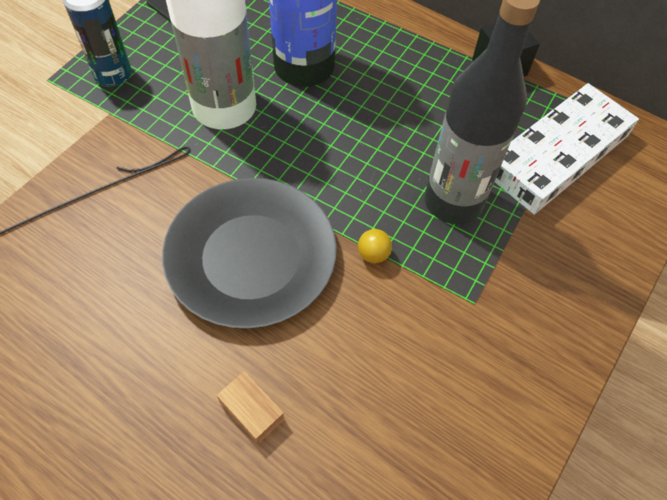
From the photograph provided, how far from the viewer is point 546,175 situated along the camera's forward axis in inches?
30.68

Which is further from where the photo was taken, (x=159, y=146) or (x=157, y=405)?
(x=159, y=146)

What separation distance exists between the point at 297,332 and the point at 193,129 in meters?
0.325

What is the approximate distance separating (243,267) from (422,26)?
1.604ft

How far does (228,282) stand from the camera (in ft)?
2.391

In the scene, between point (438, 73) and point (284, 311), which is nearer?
point (284, 311)

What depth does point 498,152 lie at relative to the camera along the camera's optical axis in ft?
2.186

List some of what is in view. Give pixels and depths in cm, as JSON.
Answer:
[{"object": "block", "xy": [251, 407], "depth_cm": 63.7}, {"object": "ball", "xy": [374, 246], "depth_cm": 71.9}, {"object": "plate", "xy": [248, 252], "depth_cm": 75.0}]

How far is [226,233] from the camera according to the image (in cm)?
76.2

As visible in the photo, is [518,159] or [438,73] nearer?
[518,159]

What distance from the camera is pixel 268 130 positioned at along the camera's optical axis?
2.785 feet

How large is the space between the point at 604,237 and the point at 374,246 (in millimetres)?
294

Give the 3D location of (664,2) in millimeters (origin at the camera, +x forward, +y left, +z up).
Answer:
(913, -477, 357)

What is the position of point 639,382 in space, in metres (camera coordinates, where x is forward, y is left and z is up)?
(1.432, -0.692, -0.301)

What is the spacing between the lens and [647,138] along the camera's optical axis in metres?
0.862

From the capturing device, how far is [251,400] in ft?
2.101

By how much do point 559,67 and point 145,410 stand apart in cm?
87.8

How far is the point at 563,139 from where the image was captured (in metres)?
0.809
